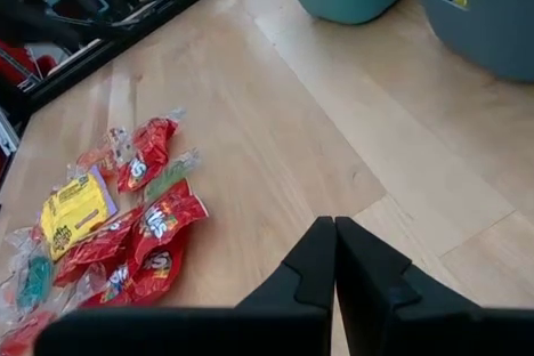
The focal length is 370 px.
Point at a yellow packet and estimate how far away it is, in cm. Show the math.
Position in the image: (78, 209)
Endpoints: (45, 235), (105, 186)
Apparent size = √((105 - 45)² + (235 - 186)²) = 77 px
True size ≈ 7.5 cm
Distance = focal length · true size / apparent size = 370 · 7.5 / 77 = 36.0 cm
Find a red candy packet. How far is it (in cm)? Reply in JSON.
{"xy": [142, 169], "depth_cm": 35.3}
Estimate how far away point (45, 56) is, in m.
1.656
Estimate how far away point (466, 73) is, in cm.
26.4
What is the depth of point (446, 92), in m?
0.261
